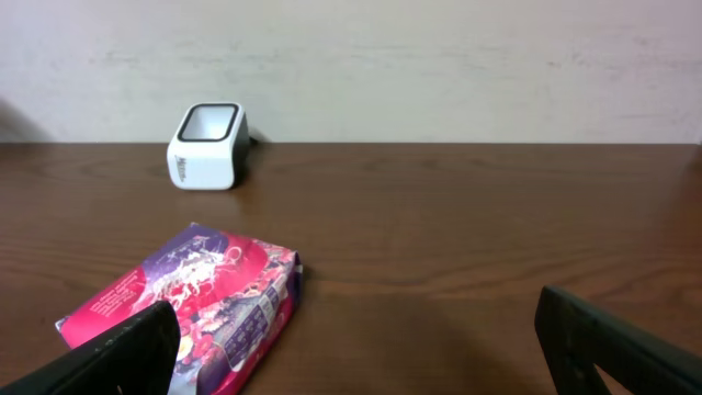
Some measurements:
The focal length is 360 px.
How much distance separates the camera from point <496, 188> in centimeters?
47.4
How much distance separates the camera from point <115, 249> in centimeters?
37.9
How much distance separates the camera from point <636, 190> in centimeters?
46.2
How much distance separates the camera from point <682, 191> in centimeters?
45.8
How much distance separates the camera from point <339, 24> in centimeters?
50.2
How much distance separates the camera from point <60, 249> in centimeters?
38.1
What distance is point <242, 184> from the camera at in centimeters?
49.3
